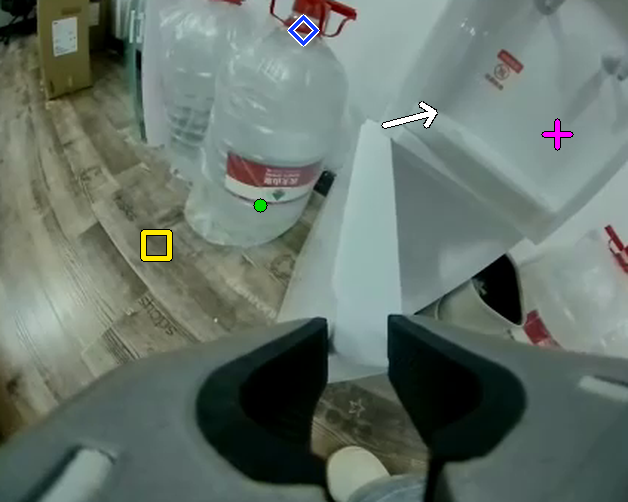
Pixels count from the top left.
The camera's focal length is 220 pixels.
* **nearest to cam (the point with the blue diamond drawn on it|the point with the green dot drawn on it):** point with the blue diamond drawn on it
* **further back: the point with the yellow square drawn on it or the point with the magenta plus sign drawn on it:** point with the yellow square drawn on it
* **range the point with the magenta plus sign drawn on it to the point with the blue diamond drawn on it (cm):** 40.0
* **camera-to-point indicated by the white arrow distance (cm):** 21.8
